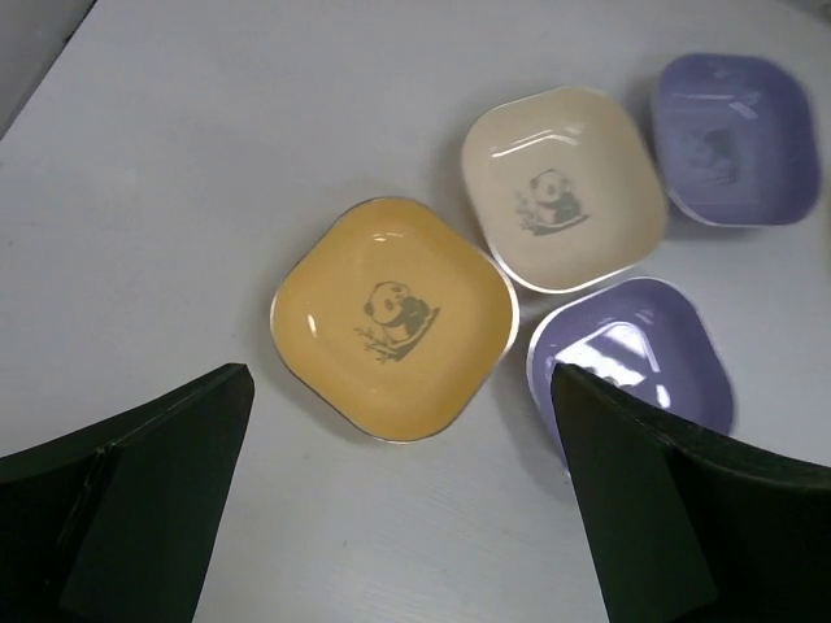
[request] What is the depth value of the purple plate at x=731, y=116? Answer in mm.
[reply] 423 millimetres
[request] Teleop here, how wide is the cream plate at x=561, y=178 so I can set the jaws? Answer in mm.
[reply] 136 millimetres
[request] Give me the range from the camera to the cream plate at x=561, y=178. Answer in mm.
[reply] 391 millimetres
